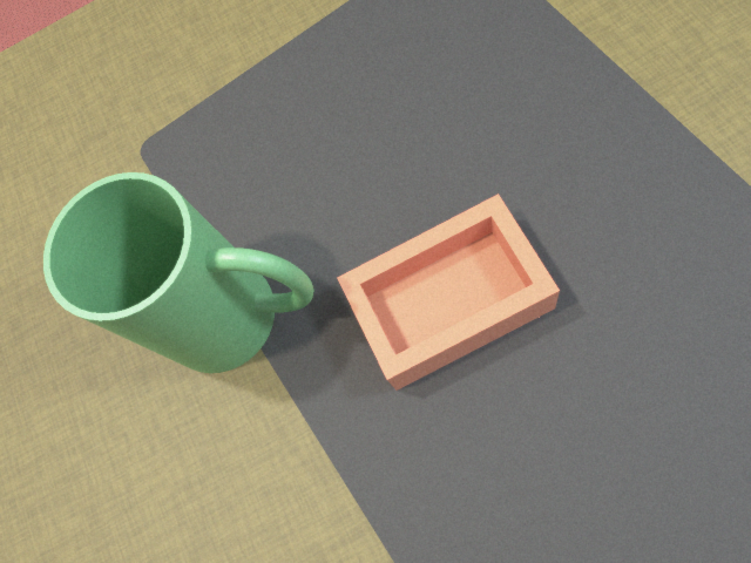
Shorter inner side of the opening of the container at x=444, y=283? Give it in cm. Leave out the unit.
4.1
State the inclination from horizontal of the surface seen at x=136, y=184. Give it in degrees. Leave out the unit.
89
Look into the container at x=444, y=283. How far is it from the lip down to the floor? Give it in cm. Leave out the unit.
2.1
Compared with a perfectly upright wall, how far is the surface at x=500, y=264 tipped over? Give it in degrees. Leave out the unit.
90
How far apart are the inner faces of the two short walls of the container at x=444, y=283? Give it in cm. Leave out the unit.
7.5
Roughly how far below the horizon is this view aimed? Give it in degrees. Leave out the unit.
68
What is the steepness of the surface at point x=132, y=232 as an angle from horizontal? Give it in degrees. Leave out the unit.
90
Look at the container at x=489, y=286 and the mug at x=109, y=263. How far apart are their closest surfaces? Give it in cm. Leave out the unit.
1.6
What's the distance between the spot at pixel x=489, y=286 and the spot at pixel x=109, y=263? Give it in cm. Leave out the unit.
19.1
